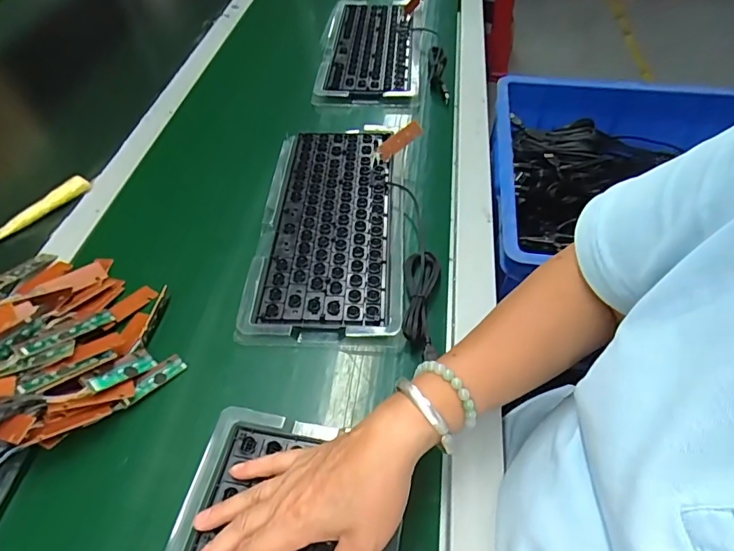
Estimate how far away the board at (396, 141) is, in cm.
57.7
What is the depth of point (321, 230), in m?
0.520
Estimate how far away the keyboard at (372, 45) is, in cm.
78.1
